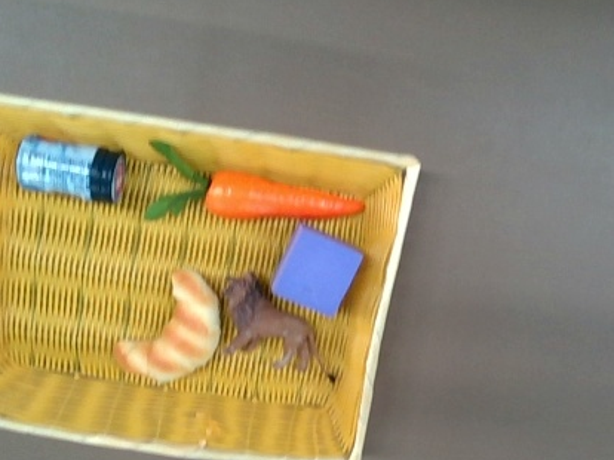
**From the camera, how far is the purple block (mm)? No need to be exact. Answer in JSON.**
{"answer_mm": 496}

**Width of the purple block please. Use mm. No need to be exact. Answer in JSON.**
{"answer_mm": 61}

**From where this photo was taken, how far away is the carrot near <239, 196> (mm)? No need to be exact. Answer in JSON.**
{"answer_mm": 508}

